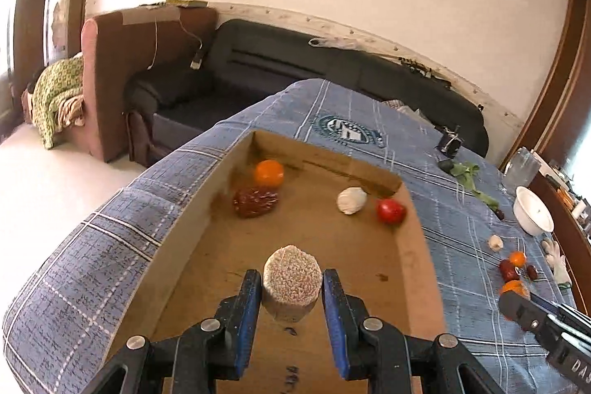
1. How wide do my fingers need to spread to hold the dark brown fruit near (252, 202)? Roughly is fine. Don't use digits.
three centimetres
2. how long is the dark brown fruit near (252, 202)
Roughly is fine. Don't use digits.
four centimetres
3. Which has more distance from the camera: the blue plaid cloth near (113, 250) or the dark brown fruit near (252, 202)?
the dark brown fruit
